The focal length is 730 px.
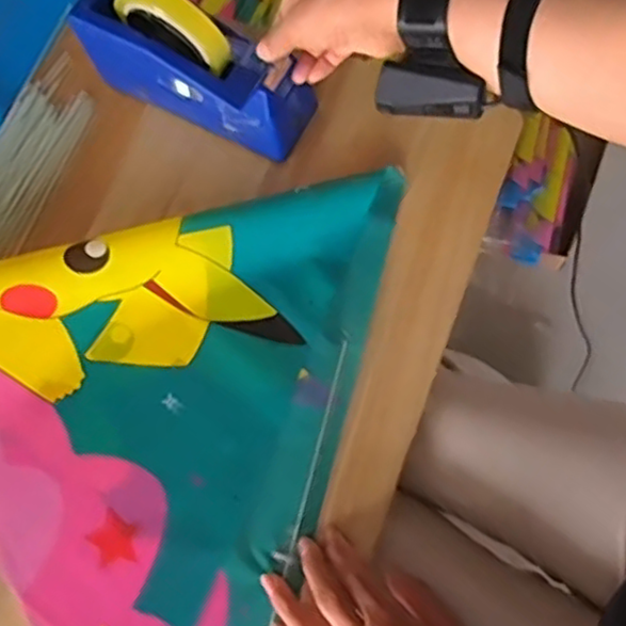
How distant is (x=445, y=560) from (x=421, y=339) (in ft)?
0.58

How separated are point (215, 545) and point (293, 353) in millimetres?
163

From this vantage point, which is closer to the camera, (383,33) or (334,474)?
(383,33)

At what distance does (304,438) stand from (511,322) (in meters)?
0.59

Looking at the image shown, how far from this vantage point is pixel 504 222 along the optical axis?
3.454ft

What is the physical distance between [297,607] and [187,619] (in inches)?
3.50

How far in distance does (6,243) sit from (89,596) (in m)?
0.31

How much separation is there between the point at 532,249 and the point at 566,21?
2.300 ft

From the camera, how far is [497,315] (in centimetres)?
109.8

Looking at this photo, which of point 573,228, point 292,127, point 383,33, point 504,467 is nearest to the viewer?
point 383,33

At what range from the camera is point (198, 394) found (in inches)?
24.79

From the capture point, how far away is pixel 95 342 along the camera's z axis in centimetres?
65.2

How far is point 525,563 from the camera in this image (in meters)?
0.62

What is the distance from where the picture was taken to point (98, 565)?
597 mm

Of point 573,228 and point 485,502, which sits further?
point 573,228

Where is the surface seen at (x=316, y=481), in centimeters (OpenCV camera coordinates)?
(0.4, 13.5, 59.6)

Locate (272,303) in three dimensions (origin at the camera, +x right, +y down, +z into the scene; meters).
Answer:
(-0.033, -0.009, 0.640)

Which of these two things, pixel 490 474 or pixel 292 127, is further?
pixel 292 127

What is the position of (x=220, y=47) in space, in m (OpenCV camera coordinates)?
(-0.075, -0.219, 0.600)

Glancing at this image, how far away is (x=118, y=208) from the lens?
689mm

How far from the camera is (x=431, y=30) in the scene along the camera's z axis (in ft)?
1.47

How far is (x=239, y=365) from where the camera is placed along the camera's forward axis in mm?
632

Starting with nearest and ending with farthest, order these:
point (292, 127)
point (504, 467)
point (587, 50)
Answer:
point (587, 50) < point (504, 467) < point (292, 127)
